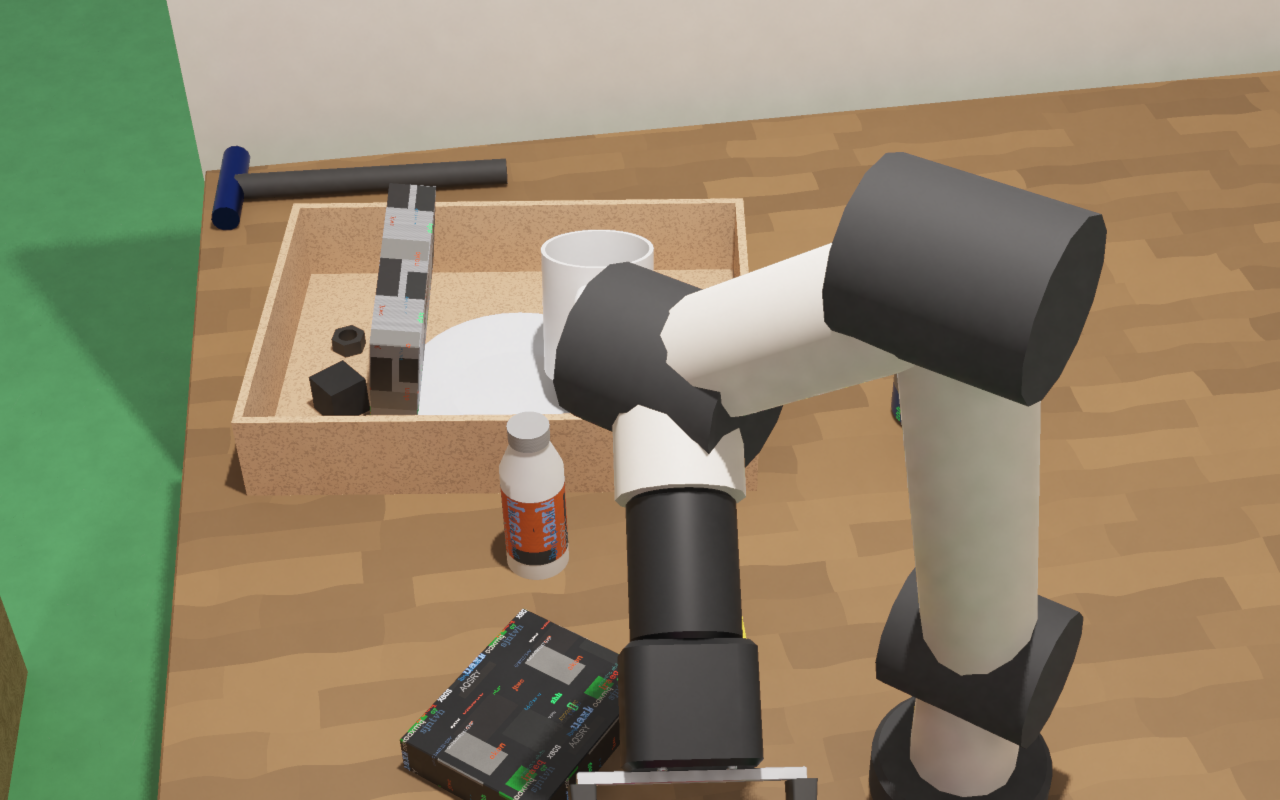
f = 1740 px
deeper object, the box @ 402,301 vs the hammer @ 337,181: the hammer
estimated depth of the block @ 339,391: 140 centimetres
the nut @ 348,341 distance from lens: 149 centimetres
the spot at 569,225 observed depth: 155 centimetres
the spot at 757,417 depth (from camera): 90 centimetres
depth to the spot at 616,794: 114 centimetres
